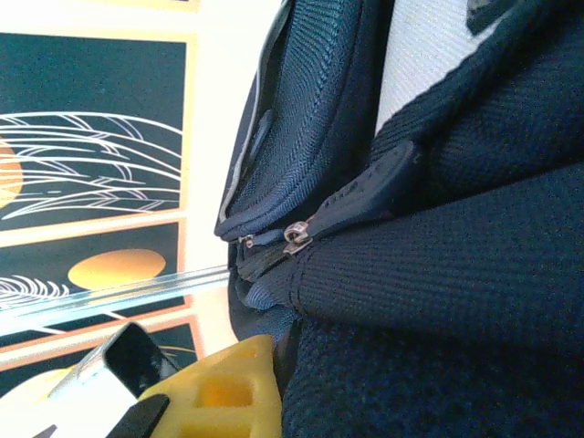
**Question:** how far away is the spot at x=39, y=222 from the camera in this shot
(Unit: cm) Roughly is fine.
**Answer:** 54cm

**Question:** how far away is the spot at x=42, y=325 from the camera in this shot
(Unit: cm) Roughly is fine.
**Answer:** 72cm

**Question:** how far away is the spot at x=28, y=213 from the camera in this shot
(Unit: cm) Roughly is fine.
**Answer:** 51cm

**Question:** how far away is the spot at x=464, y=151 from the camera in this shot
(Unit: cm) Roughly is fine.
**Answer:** 7cm

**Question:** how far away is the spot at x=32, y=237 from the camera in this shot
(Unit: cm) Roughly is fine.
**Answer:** 56cm

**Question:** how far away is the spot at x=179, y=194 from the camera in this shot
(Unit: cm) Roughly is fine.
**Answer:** 59cm

